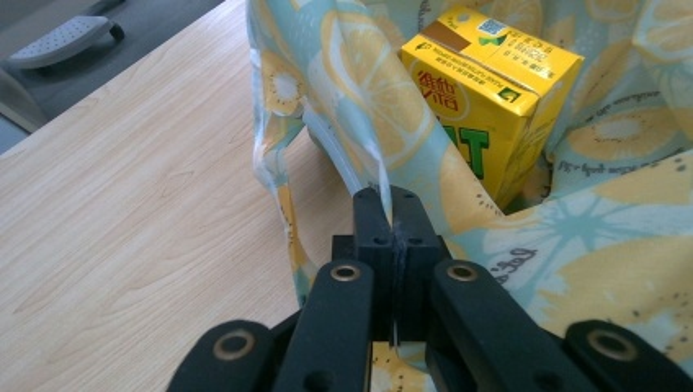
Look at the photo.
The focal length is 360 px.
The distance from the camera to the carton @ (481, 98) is 14.1 cm.
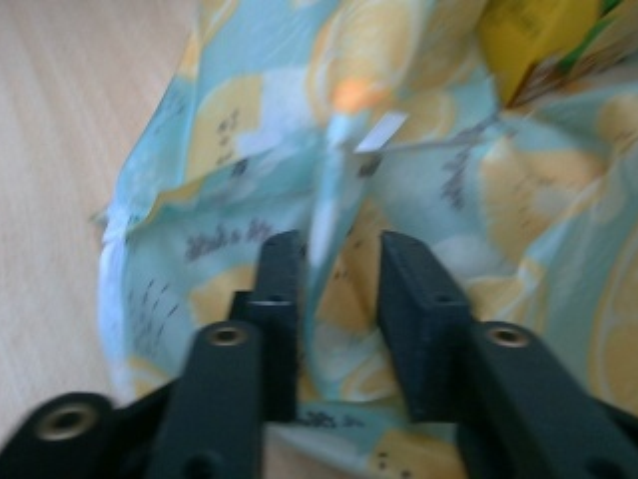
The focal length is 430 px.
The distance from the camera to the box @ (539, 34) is 14.2 cm.
